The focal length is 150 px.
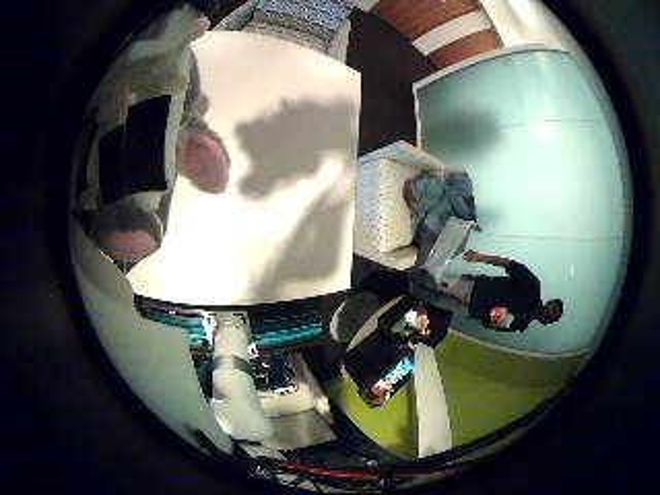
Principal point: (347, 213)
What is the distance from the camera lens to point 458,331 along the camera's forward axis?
1.282 m

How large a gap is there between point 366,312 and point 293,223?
5.109 ft

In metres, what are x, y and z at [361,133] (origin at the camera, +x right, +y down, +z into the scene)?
(0.132, -0.799, 1.499)

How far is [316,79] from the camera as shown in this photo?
0.399m

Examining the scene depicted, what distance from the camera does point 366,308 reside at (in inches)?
57.99

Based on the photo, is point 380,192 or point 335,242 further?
point 380,192

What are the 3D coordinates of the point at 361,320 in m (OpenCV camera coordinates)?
(0.138, 1.190, 1.451)

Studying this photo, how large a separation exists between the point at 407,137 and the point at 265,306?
7.541ft

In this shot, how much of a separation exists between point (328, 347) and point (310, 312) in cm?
139.5

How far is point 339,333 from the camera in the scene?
129.7 cm

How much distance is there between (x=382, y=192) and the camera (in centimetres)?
100.4

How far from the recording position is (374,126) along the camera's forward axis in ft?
5.261

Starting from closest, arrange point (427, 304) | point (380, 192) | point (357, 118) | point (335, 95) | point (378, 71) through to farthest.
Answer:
point (335, 95)
point (357, 118)
point (380, 192)
point (427, 304)
point (378, 71)

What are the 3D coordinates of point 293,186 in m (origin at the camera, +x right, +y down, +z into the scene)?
(-0.141, -0.061, 0.380)

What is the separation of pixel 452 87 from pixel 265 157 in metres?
2.631

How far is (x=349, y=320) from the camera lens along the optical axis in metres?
1.365

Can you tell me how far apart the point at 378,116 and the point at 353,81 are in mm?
1362

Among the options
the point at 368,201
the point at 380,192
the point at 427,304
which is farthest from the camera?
the point at 427,304

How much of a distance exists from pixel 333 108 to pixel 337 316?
158.0 centimetres

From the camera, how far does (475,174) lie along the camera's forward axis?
146.9cm

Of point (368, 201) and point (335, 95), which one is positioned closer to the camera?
point (335, 95)

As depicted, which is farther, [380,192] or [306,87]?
[380,192]

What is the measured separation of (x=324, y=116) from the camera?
0.423m
